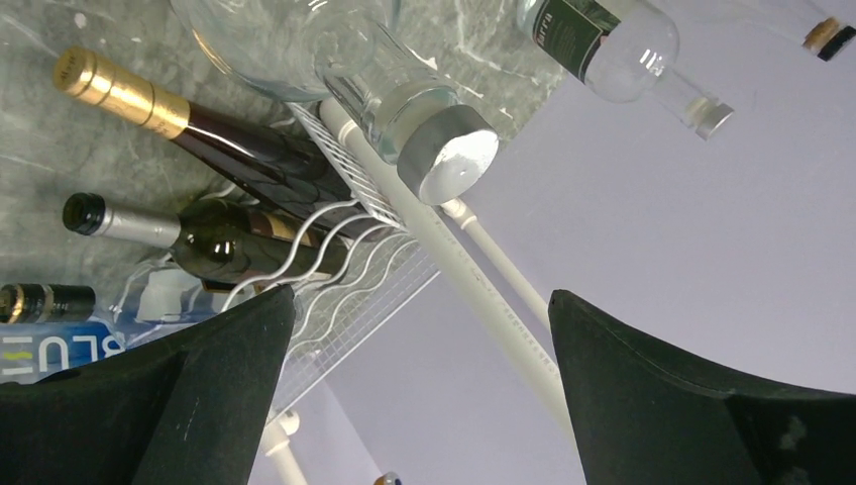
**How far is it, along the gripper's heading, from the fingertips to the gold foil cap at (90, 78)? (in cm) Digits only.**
13.4

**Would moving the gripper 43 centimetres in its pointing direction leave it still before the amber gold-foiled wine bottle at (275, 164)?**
No.

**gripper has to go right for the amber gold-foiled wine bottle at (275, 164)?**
No.

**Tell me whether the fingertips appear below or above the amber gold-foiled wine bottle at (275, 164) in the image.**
Below.

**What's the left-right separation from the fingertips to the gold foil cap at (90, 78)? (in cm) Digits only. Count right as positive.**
-18.1

